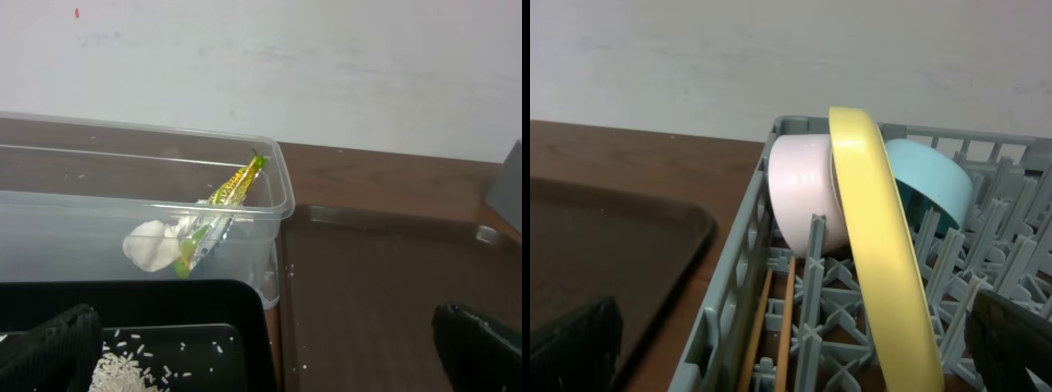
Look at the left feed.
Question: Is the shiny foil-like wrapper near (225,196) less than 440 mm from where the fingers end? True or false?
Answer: true

